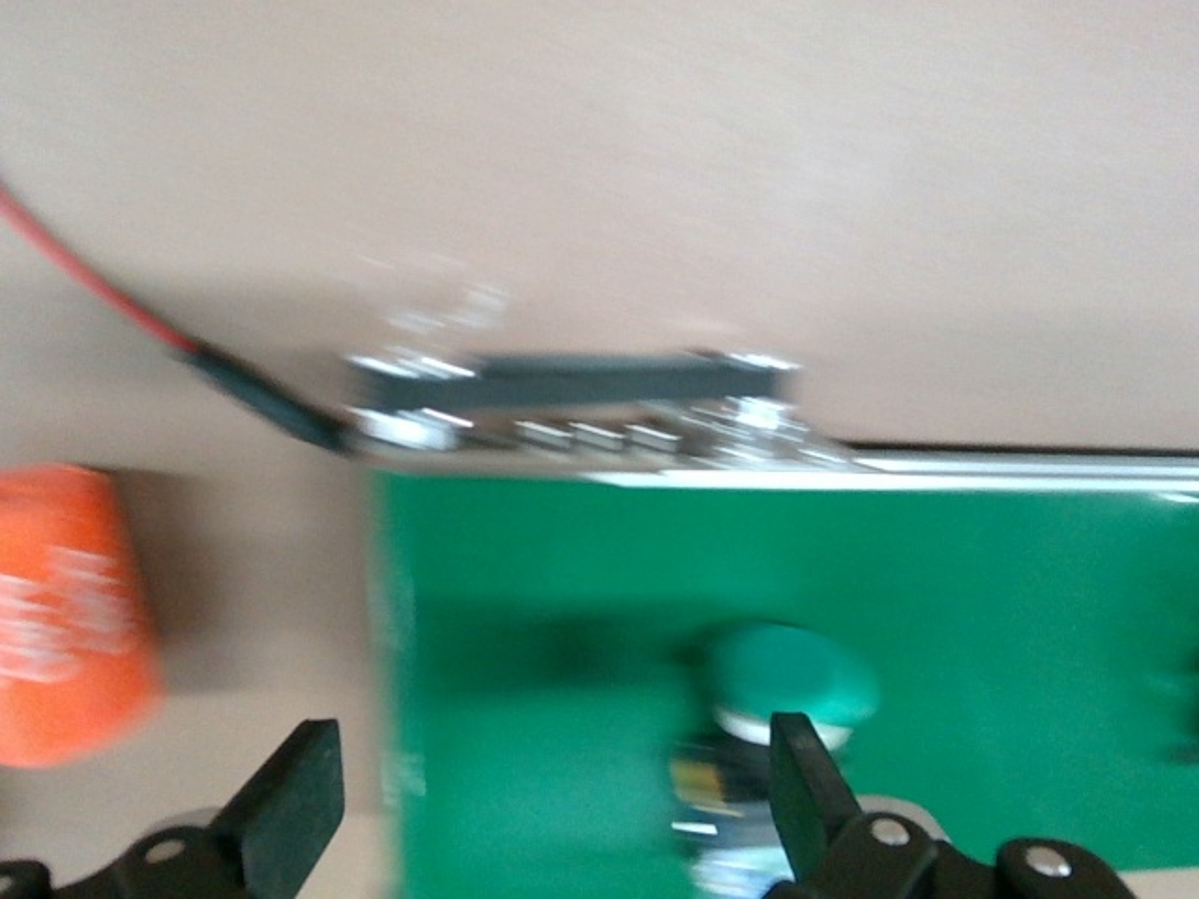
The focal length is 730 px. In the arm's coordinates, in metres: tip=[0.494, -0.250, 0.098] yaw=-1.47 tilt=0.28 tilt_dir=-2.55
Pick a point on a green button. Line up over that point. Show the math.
Green button: pixel (787, 684)
Where the gripper would land: (547, 633)
Gap right in the picture: about 0.067 m
Gap up in the picture: about -0.019 m
Picture right, in the arm's axes = (cos(yaw), sin(yaw)) = (cos(-1.47), sin(-1.47)) = (0.101, -0.995)
Picture up, in the arm's axes = (-sin(yaw), cos(yaw)) = (0.995, 0.101)
Move = gap right * picture right + gap up * picture up = 0.067 * (0.101, -0.995) + (-0.019) * (0.995, 0.101) = (-0.012, -0.069) m
Target = tip + move = (0.494, -0.250) + (-0.012, -0.069) = (0.482, -0.319) m
Distance to move = sqrt((-0.012)^2 + (-0.069)^2) = 0.070 m
Lined up before the move (within 0.02 m)? 0.070 >= 0.02, so no
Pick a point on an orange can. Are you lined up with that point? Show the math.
Orange can: pixel (66, 611)
Where the gripper would land: (547, 633)
Gap right in the picture: about -0.141 m
Gap up in the picture: about 0.002 m
Picture right, in the arm's axes = (cos(yaw), sin(yaw)) = (cos(-1.47), sin(-1.47)) = (0.101, -0.995)
Picture up, in the arm's axes = (-sin(yaw), cos(yaw)) = (0.995, 0.101)
Move = gap right * picture right + gap up * picture up = -0.141 * (0.101, -0.995) + 0.002 * (0.995, 0.101) = (-0.012, 0.140) m
Target = tip + move = (0.494, -0.250) + (-0.012, 0.140) = (0.482, -0.110) m
Distance to move = sqrt((-0.012)^2 + 0.140^2) = 0.141 m
Lined up (within 0.02 m)? 0.141 >= 0.02, so no
